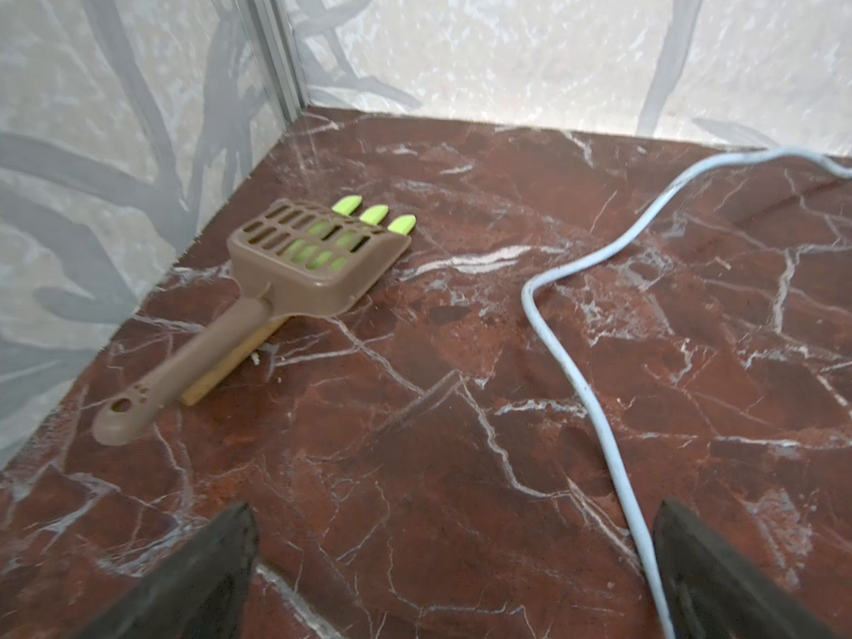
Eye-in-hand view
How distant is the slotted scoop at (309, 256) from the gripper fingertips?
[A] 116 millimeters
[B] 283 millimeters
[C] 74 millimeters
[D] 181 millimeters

D

